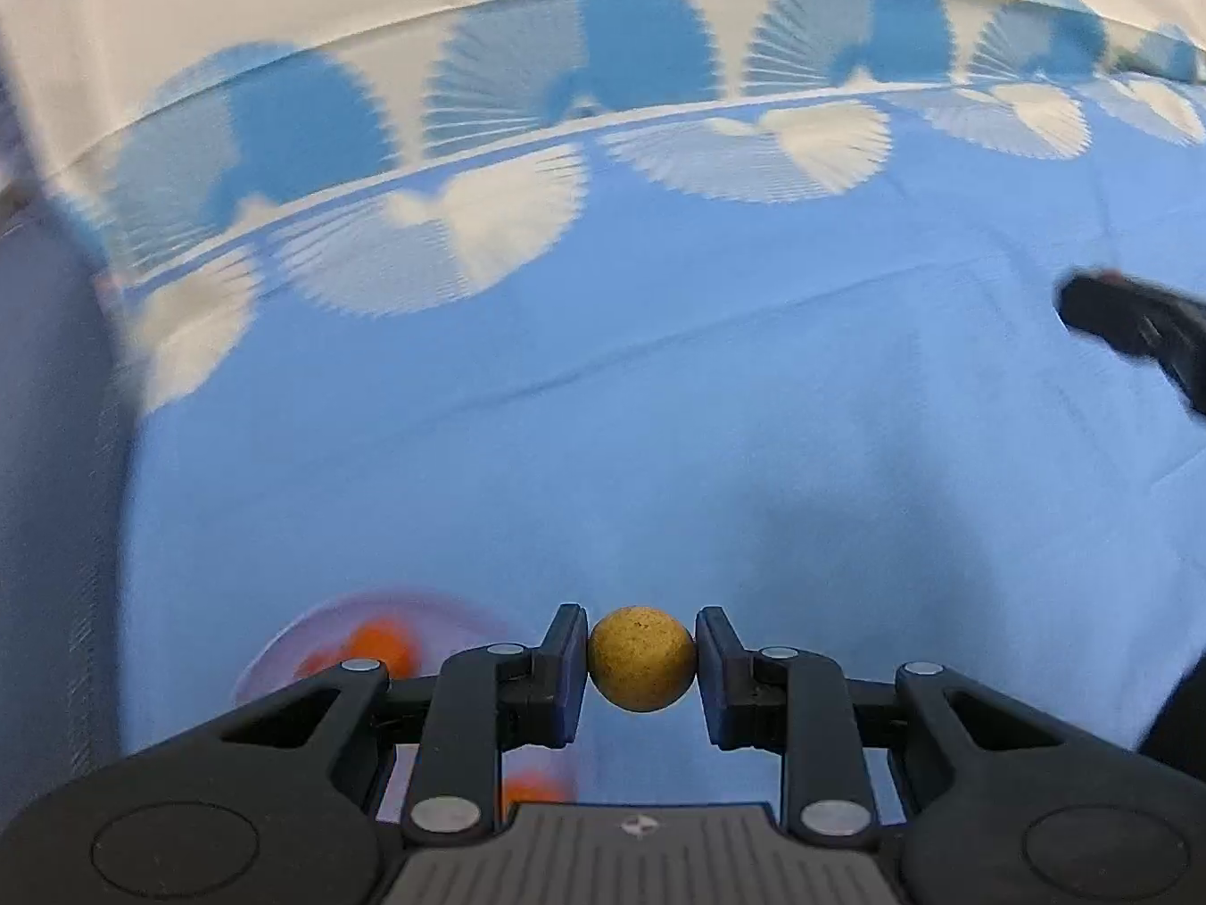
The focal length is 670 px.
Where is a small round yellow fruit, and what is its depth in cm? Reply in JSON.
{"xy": [642, 651], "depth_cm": 13.0}
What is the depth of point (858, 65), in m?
0.581
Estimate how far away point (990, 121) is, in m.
0.567
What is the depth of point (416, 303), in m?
0.467
